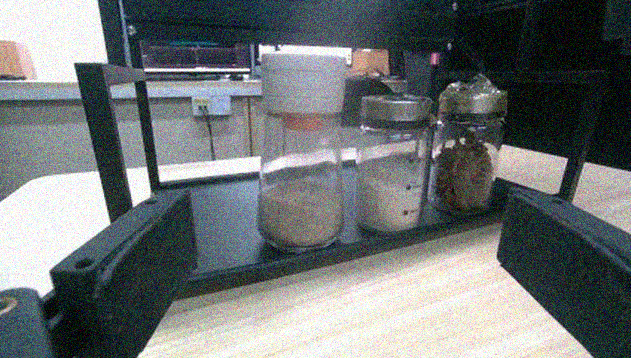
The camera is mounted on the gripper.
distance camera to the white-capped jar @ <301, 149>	22 cm
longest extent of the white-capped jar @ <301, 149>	14 cm
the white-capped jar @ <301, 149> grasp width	6 cm
